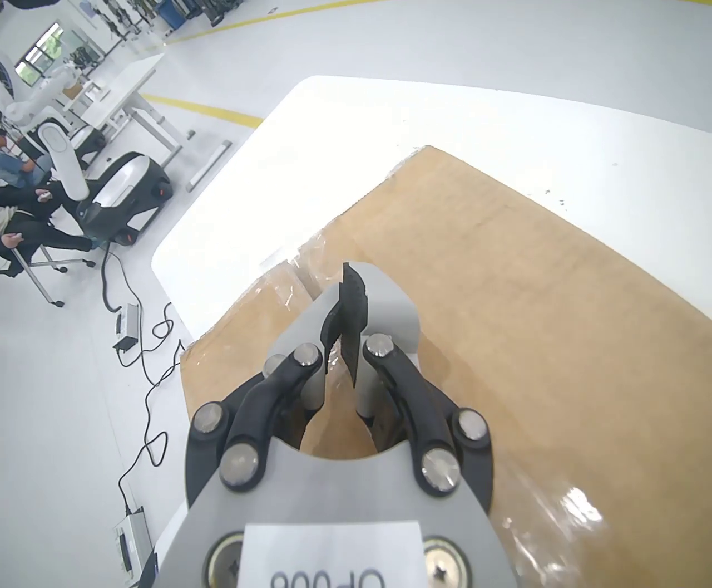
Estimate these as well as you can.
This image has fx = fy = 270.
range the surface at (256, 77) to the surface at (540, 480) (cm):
303.1
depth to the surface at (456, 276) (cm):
13.6
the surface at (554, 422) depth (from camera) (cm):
9.8
